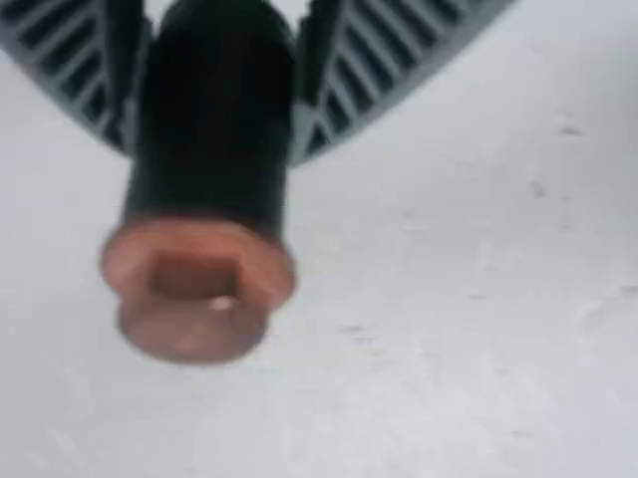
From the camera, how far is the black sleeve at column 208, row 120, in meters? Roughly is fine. 0.10m
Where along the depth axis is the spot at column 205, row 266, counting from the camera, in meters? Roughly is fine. 0.09m
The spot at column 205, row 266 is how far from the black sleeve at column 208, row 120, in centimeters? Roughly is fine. 3cm
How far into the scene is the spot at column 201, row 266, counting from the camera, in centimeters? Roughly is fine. 9cm
